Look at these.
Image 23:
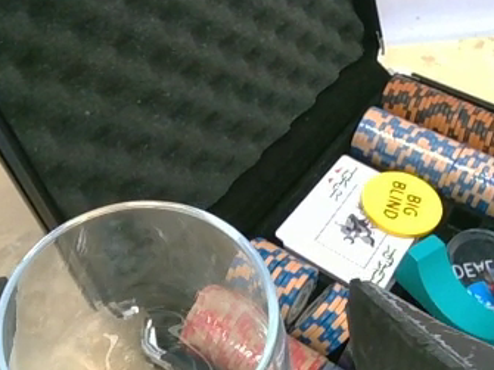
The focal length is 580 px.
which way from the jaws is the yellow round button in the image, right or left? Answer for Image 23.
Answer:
right
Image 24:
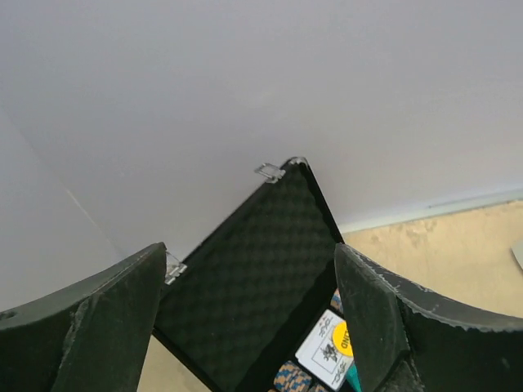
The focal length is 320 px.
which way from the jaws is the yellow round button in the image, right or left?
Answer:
right
